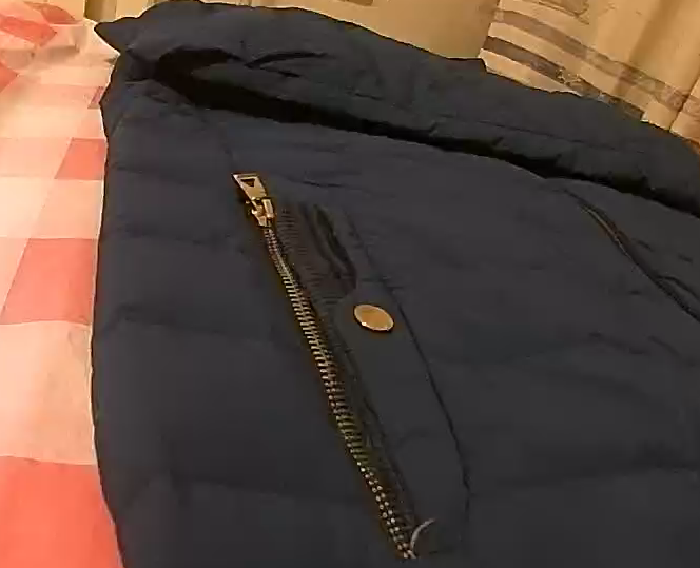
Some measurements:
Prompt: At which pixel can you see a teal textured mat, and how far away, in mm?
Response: I can't find the teal textured mat in this picture.

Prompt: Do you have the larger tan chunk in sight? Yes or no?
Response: No

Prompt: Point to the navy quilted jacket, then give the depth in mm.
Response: [542, 425], 189 millimetres

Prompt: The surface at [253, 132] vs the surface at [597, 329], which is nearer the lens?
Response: The surface at [597, 329].

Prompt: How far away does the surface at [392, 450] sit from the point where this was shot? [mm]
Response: 160 millimetres.

